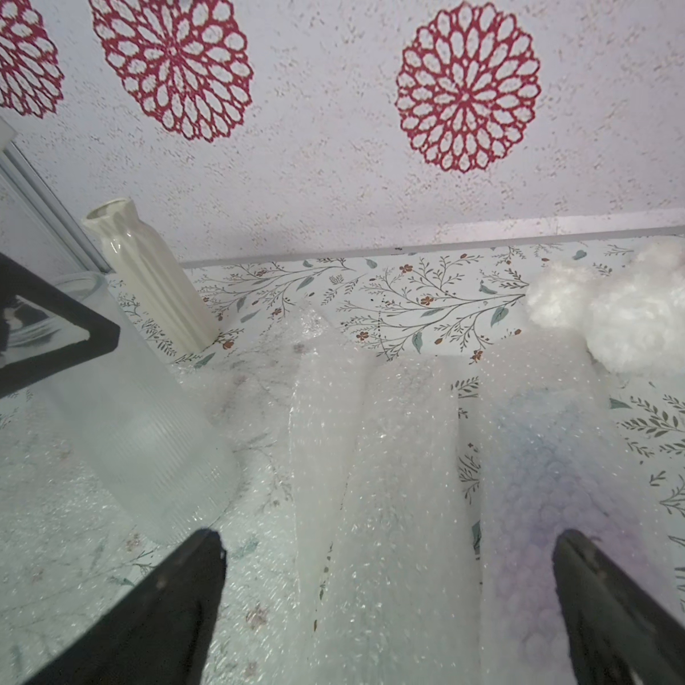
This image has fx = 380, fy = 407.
I need to move sideways to line up with the bubble wrap at <561, 481>, and the move is 94 millimetres right.
The image puts the bubble wrap at <561, 481> at a depth of 210 millimetres.
